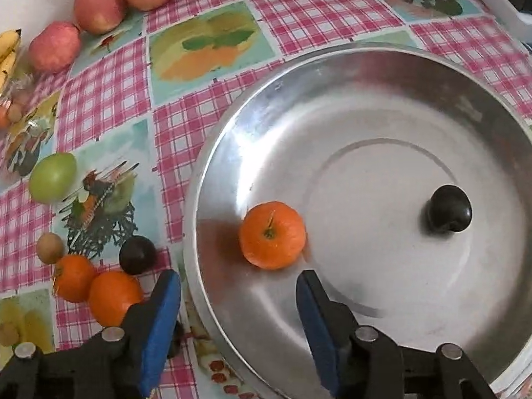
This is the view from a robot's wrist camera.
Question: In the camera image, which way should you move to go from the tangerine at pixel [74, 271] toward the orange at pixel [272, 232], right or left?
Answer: right

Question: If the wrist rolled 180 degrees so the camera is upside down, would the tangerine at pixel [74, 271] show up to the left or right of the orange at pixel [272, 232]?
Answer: right

